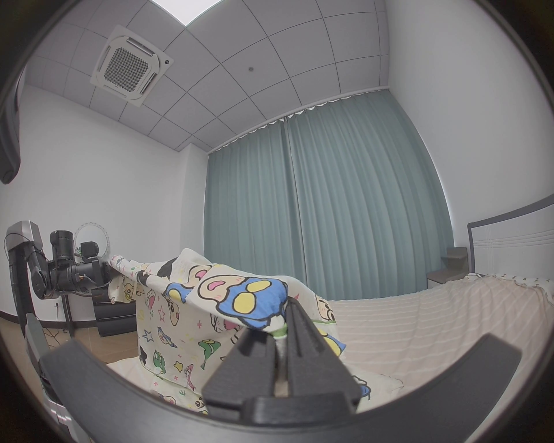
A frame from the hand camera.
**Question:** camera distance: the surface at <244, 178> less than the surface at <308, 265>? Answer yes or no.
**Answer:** No.

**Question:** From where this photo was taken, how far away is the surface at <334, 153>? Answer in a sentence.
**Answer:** The camera is separated from the surface at <334, 153> by 1.66m.

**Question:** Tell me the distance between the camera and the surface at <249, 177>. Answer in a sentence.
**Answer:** Looking through the camera, the surface at <249, 177> is about 2.15m away.

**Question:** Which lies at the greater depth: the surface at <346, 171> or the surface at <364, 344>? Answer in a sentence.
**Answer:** Of the surface at <346, 171> and the surface at <364, 344>, the one farther from the camera is the surface at <346, 171>.

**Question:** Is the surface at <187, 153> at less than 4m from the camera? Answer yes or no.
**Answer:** Yes.

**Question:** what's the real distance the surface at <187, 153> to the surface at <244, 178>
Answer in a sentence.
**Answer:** Measured in 3D, the distance from the surface at <187, 153> to the surface at <244, 178> is 1.30m.

